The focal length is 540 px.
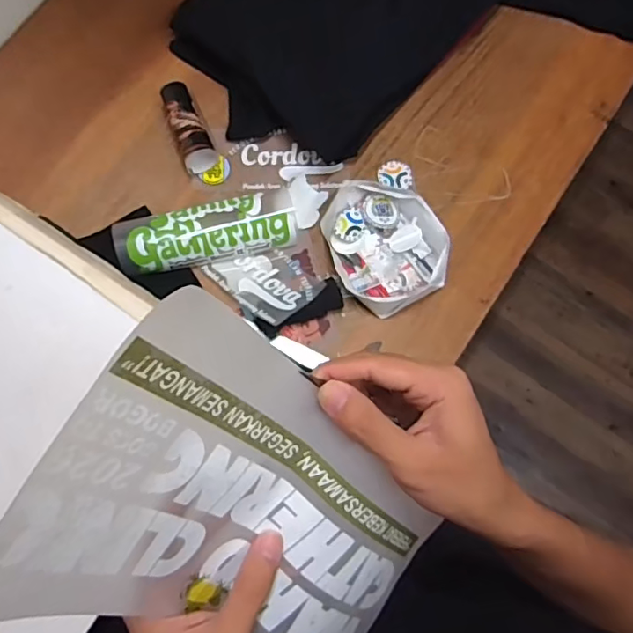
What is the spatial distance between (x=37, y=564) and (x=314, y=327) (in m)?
0.62

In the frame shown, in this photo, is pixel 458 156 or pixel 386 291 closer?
pixel 386 291

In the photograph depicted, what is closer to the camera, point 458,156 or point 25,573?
point 25,573

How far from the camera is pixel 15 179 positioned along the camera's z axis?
2.723 feet

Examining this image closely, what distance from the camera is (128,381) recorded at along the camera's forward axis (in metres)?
0.20

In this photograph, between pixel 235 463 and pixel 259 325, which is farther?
pixel 259 325

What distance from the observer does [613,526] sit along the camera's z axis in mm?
1495

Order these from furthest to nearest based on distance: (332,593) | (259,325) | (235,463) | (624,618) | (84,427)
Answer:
(259,325), (624,618), (332,593), (235,463), (84,427)

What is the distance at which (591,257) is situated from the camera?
1717 mm

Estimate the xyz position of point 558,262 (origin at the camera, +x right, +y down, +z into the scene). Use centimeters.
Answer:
(74.0, -16.1, 170.1)

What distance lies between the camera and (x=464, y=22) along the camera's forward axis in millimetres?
976

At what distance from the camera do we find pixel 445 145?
0.89 metres

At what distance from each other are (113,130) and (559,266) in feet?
4.45

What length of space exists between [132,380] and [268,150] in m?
0.74

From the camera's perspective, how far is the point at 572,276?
1.69 meters

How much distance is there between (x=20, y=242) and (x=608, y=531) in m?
1.60

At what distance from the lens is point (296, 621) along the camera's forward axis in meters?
0.31

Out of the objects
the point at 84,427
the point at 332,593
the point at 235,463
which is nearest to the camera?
the point at 84,427

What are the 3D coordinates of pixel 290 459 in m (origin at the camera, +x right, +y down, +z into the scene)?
(-0.014, 0.077, 0.286)

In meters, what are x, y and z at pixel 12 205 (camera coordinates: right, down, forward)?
(-0.376, -0.137, 0.658)

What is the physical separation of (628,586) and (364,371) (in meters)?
0.23

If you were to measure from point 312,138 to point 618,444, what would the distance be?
1.31m

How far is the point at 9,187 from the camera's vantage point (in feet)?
2.70
